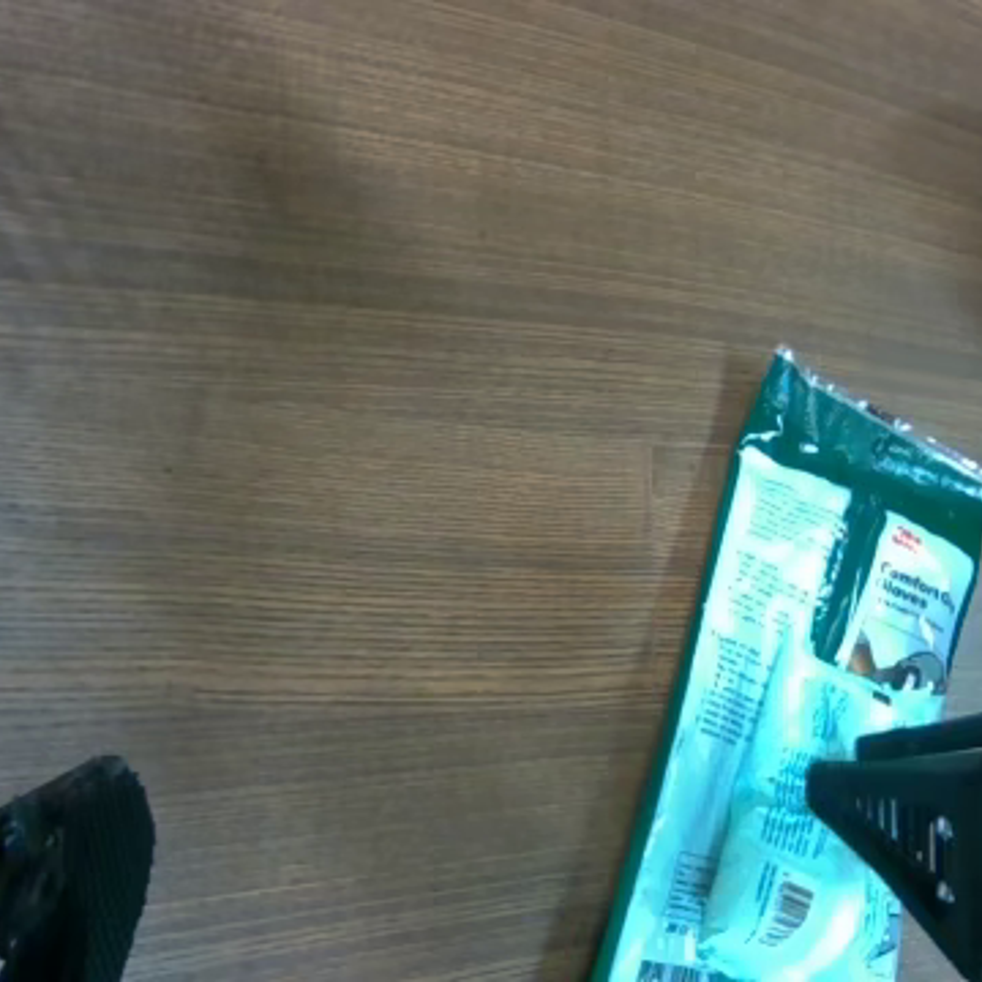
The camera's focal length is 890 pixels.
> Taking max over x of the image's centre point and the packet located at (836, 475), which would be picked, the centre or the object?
The object.
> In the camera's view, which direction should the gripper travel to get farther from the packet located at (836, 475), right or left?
Left.
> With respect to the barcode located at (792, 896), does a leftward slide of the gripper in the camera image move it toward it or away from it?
Away from it.
